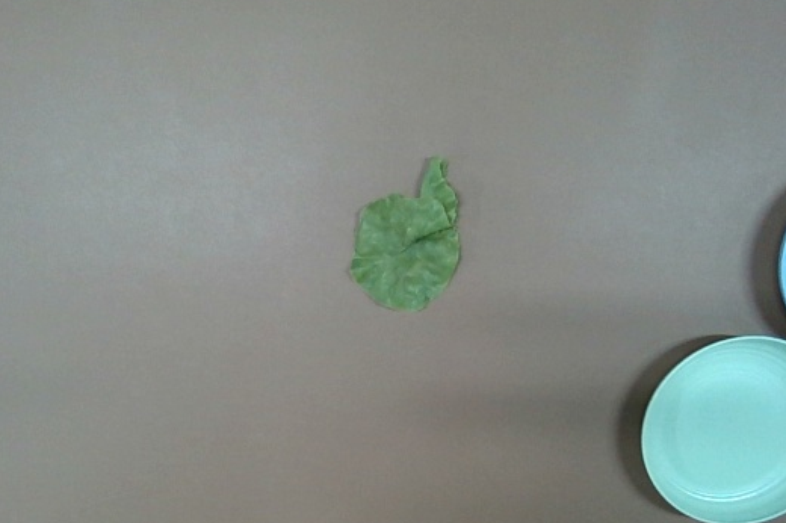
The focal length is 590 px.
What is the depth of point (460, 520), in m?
0.635
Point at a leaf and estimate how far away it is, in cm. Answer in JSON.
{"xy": [405, 248], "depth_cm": 58.1}
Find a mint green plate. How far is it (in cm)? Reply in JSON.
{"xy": [738, 423], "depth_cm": 59.6}
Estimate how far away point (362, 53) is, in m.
0.555
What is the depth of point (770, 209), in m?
0.568
